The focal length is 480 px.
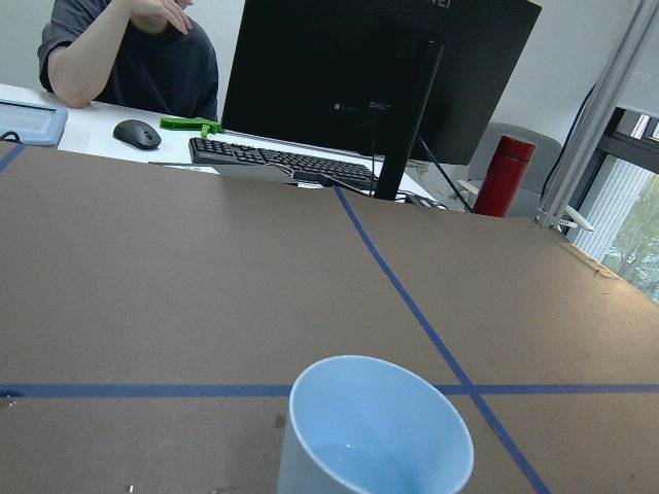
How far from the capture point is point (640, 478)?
1.065ft

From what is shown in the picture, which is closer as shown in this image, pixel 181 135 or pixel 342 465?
pixel 342 465

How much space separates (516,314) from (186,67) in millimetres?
1198

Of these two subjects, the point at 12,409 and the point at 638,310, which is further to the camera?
the point at 638,310

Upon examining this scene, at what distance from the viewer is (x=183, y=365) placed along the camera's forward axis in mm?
309

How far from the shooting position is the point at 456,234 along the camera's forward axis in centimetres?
66.6

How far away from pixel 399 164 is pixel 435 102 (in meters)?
0.16

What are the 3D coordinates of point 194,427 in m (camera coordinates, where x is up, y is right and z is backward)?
(-0.103, -0.077, -0.269)

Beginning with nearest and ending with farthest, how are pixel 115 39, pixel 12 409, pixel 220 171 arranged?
pixel 12 409 < pixel 220 171 < pixel 115 39

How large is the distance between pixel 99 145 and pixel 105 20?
1.101 ft

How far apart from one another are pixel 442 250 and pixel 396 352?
247mm

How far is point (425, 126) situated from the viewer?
871 mm

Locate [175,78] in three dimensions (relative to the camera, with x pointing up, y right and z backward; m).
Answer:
(0.472, -0.437, -1.345)

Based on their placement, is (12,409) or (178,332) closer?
(12,409)

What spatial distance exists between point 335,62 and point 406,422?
63.1cm

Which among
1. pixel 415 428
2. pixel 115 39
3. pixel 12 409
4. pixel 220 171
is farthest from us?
pixel 115 39

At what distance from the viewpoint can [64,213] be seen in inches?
17.43

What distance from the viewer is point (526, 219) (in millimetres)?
818

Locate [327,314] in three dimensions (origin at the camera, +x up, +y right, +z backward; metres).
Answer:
(-0.059, -0.002, -0.406)

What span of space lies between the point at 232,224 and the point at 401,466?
1.127 feet

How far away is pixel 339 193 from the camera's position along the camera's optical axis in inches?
27.06

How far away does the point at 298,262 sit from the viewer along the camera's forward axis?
0.47 metres

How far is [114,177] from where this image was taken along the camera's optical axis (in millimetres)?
544
